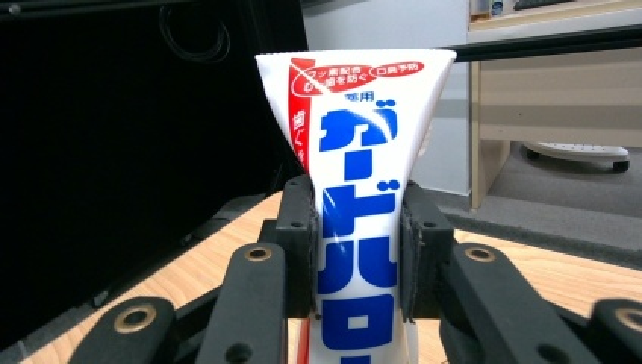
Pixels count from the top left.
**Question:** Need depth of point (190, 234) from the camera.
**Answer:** About 143.9 cm from the camera.

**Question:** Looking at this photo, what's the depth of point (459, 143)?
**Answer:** I'd say 125.7 cm.

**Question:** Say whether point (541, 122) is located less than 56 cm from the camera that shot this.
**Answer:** no

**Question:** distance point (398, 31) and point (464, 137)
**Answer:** They're about 45.9 cm apart.

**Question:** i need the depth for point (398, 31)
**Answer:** Point (398, 31) sits about 118.6 cm away.

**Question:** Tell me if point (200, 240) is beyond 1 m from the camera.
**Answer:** yes

